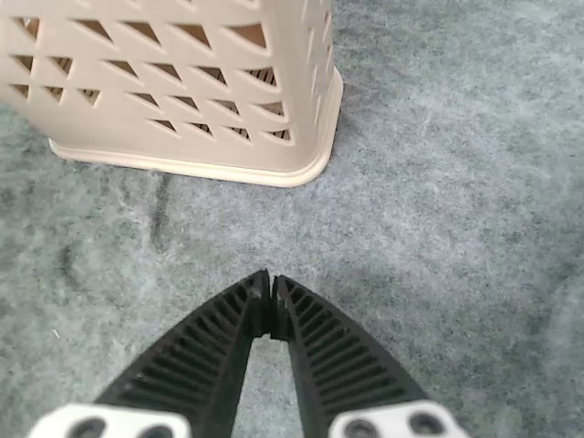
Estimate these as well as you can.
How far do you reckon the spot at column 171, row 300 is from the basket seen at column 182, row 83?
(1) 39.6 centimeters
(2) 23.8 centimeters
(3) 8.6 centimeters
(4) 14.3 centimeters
(3) 8.6 centimeters
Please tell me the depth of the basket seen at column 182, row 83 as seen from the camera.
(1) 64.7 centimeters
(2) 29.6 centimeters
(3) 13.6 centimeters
(3) 13.6 centimeters
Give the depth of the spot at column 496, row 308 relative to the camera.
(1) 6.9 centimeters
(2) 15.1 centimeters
(2) 15.1 centimeters
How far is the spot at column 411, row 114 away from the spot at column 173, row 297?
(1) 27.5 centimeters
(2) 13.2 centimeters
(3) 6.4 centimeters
(2) 13.2 centimeters
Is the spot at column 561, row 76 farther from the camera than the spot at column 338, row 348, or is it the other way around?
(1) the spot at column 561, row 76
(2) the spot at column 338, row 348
(1) the spot at column 561, row 76
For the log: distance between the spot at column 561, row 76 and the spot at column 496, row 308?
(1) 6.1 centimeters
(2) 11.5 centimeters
(2) 11.5 centimeters
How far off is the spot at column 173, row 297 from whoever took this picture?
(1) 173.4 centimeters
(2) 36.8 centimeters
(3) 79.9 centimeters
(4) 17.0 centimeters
(4) 17.0 centimeters
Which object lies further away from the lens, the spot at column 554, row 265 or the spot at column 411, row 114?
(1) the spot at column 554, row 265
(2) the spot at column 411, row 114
(2) the spot at column 411, row 114
